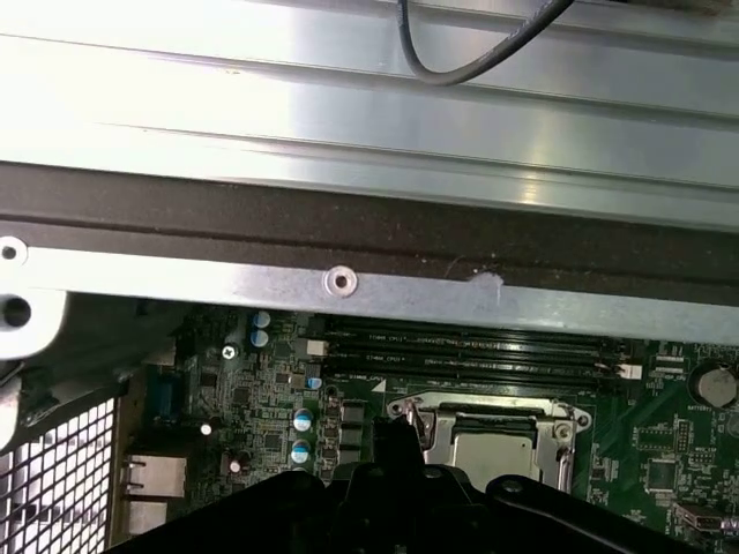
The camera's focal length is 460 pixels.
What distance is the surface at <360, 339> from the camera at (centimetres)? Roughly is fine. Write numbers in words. Twenty-two centimetres
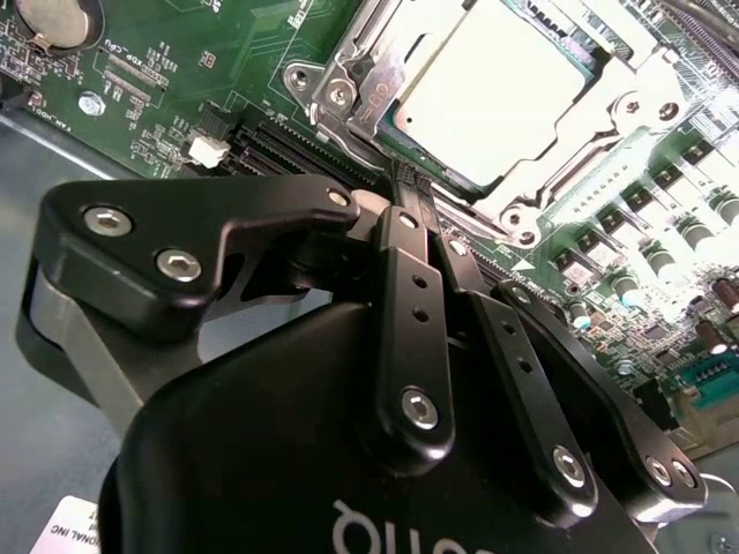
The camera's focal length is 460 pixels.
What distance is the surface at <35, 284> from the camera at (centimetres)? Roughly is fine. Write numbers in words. Seven centimetres
